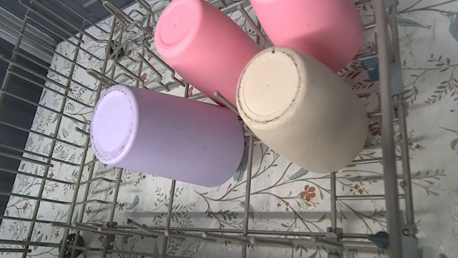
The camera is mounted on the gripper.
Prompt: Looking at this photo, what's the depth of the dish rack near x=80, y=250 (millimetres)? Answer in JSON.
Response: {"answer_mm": 451}

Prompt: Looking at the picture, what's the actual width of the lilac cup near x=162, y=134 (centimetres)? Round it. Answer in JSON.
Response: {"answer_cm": 7}

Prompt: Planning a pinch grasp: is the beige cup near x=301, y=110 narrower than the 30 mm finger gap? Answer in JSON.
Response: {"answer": false}

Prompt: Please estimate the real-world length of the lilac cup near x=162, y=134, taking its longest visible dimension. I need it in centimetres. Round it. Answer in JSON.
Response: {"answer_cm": 14}

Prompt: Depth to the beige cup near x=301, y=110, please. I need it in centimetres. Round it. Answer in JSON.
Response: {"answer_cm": 18}

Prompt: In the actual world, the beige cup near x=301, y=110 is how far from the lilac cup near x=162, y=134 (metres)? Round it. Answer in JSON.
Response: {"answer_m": 0.12}

